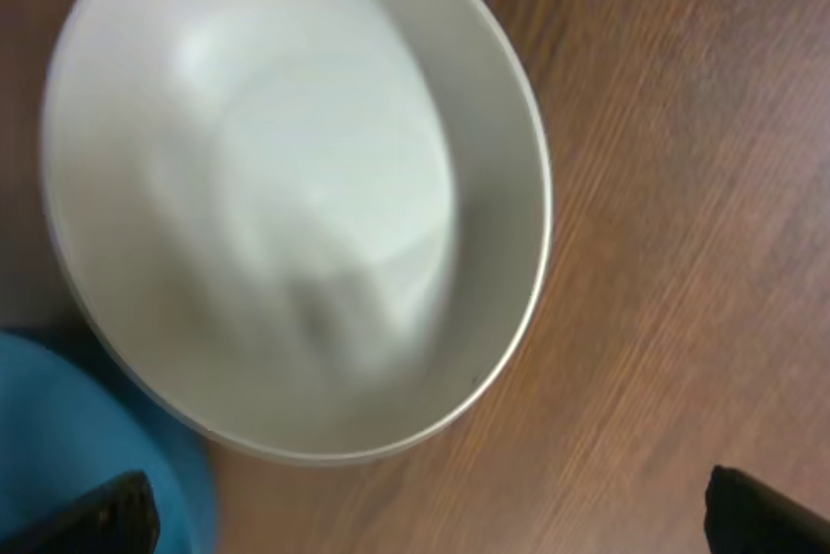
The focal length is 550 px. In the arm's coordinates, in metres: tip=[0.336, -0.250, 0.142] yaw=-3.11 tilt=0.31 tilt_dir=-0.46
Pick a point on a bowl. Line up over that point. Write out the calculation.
Bowl: at (297, 169)
Where the gripper would land: (509, 301)
Offset right in the picture ≈ -0.097 m
Offset up in the picture ≈ 0.048 m
Picture right, in the arm's axes = (cos(yaw), sin(yaw)) = (cos(-3.11), sin(-3.11)) = (-1.000, -0.032)
Picture up, in the arm's axes = (-sin(yaw), cos(yaw)) = (0.032, -1.000)
Move = offset right * picture right + offset up * picture up = -0.097 * (-1.000, -0.032) + 0.048 * (0.032, -1.000) = (0.099, -0.045) m
New position = tip + move = (0.336, -0.250) + (0.099, -0.045) = (0.435, -0.295) m
Distance to move = sqrt(0.099^2 + (-0.045)^2) = 0.109 m
Lined up already (within 0.02 m)? 0.109 >= 0.02, so no
